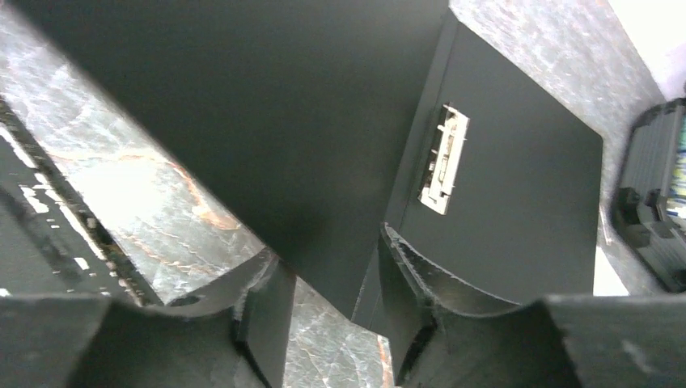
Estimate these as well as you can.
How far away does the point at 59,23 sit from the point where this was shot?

Roughly 190 mm.

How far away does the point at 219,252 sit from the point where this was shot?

Roughly 202 mm.

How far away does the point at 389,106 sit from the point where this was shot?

Roughly 281 mm.

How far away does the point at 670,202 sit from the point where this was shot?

Roughly 360 mm.

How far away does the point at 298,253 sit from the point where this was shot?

Roughly 218 mm.

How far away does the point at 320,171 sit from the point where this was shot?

Roughly 237 mm.

